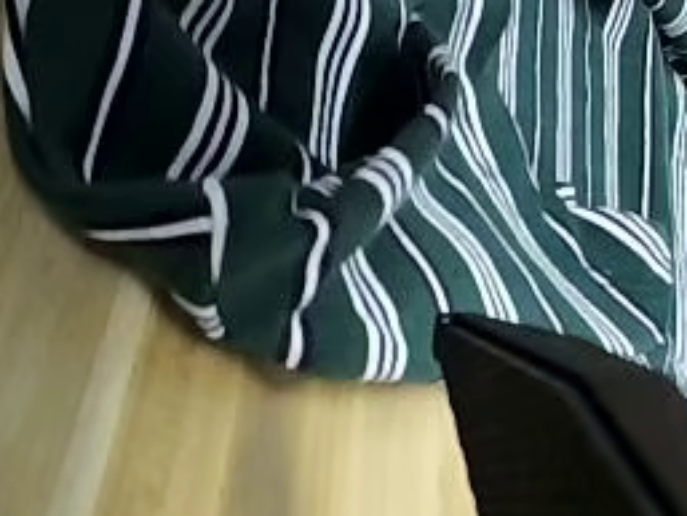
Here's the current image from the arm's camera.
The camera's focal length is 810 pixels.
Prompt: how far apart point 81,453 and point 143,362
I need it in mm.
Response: 18 mm

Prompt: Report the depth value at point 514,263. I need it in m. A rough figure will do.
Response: 0.21 m

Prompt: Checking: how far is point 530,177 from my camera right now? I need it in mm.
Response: 235 mm

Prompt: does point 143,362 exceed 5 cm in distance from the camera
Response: yes

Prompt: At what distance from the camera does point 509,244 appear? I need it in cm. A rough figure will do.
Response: 21 cm

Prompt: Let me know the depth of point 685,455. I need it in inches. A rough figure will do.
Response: 3 in

